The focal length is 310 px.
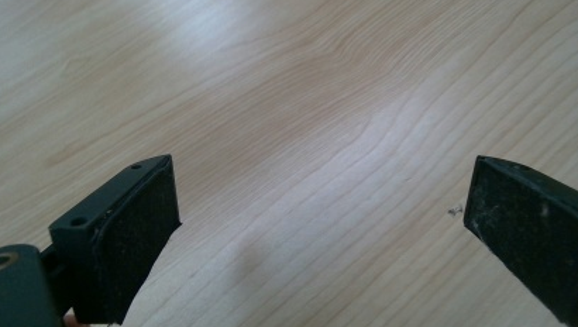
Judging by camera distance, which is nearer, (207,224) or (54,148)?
(207,224)

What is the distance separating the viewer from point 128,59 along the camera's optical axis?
19.3cm

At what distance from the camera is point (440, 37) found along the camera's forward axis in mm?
179

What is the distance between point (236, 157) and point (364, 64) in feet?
0.297

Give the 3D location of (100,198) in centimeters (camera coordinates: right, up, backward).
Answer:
(-4.3, -0.8, -6.9)

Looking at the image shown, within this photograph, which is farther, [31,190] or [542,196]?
[31,190]

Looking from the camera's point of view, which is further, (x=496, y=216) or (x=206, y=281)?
(x=206, y=281)

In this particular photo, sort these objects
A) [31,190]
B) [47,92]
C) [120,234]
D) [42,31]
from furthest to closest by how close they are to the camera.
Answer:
[42,31] → [47,92] → [31,190] → [120,234]

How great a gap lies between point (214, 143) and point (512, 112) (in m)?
0.155

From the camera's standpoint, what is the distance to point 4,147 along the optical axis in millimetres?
176

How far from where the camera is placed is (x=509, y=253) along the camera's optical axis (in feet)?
0.262

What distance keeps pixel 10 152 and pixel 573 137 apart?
29.8cm

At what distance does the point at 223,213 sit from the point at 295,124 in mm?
59

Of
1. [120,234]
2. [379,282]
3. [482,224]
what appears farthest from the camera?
[379,282]

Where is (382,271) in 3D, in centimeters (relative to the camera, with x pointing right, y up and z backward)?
(4.0, -4.6, -13.1)

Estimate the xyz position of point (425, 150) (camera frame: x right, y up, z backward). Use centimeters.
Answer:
(6.7, 0.7, -15.1)

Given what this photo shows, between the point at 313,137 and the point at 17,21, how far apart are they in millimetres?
229

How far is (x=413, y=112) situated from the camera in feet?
0.526

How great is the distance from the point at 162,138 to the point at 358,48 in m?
0.124

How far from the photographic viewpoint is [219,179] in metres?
0.155

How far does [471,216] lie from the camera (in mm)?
94

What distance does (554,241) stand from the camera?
6.7 cm

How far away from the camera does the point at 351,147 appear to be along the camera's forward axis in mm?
155
